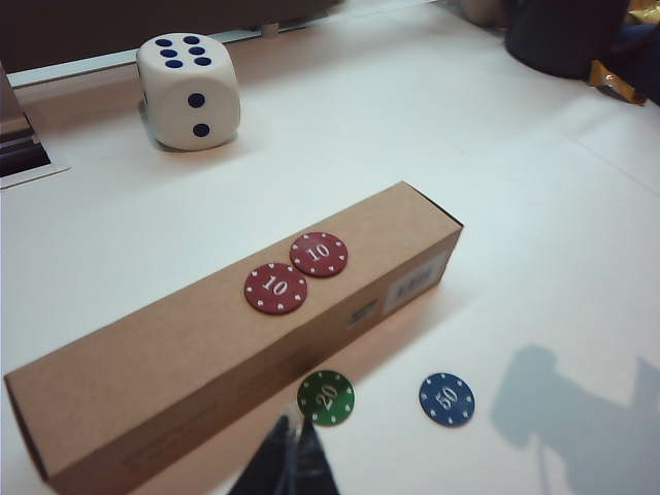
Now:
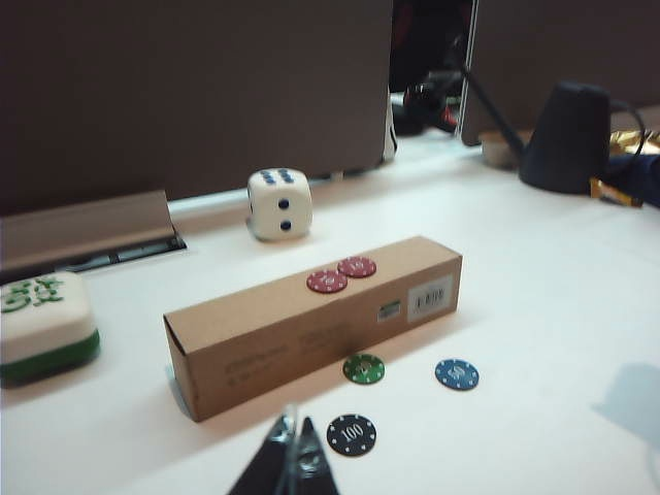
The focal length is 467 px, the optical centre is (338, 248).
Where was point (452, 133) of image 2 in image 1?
out of view
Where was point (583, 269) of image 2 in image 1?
[584, 208]
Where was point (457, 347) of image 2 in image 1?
[445, 349]
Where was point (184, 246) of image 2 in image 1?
[45, 161]
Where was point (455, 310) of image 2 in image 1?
[440, 282]
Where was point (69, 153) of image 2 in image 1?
out of view
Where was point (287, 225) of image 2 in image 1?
[203, 130]
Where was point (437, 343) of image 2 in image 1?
[420, 343]
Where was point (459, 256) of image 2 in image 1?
[458, 227]
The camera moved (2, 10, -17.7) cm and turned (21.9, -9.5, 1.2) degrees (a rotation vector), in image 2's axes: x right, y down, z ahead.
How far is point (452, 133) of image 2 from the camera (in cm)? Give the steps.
Same point in image 1: out of view, so can't triangulate
Depth ≈ 116.2 cm
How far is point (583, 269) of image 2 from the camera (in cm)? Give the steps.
Same point in image 1: (584, 208)
Lens distortion: small
With the camera's turn undone = (584, 208) rotated by (-21.9, 9.5, -1.2) degrees = (709, 390)
Parallax in x = 709 − 583 = 126 px
Pixels from centre = 709 − 338 = 371 px
Depth = (focal length × move right − pixels from centre × move ahead) ÷ parallax = (467 × 2 − 371 × (-17.7)) ÷ 126 = (934 − (-6566.7)) ÷ 126 = 7500.7 ÷ 126 = 59.5 cm
